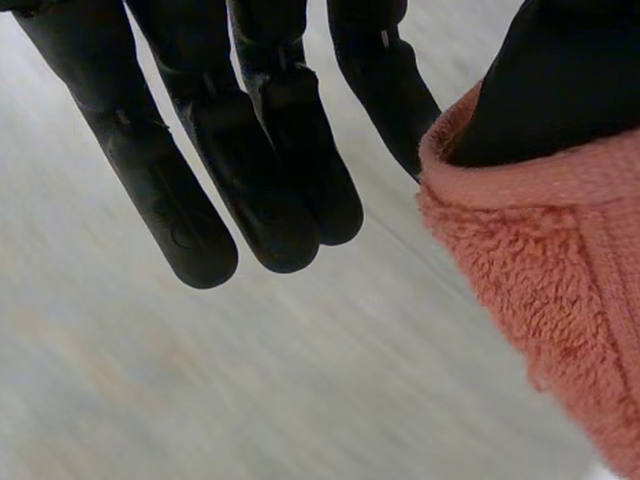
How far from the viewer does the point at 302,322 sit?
531 millimetres

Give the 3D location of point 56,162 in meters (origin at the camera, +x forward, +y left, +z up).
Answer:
(0.555, 0.263, 0.077)

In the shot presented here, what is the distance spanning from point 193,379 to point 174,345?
0.04 meters

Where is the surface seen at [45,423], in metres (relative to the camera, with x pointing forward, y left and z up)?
(0.484, 0.248, -0.166)

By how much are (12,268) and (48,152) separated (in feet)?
0.40

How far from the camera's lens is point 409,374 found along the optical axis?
52.5cm

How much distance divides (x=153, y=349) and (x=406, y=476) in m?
0.27

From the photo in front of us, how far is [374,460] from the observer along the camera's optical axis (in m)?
0.50

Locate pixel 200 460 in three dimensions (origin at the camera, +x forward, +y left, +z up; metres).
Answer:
(0.486, 0.110, -0.203)

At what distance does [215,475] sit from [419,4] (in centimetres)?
56.5

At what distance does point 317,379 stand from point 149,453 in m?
0.17

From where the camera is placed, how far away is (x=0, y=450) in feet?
1.56

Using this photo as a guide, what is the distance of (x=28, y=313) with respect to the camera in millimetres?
510

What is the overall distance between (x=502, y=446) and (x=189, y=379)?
314mm

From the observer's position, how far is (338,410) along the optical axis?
1.669 ft

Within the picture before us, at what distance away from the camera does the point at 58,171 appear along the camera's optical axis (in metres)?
0.55

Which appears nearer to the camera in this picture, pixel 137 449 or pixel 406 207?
pixel 137 449

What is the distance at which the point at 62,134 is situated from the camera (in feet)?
1.85

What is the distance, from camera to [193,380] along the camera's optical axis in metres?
0.51
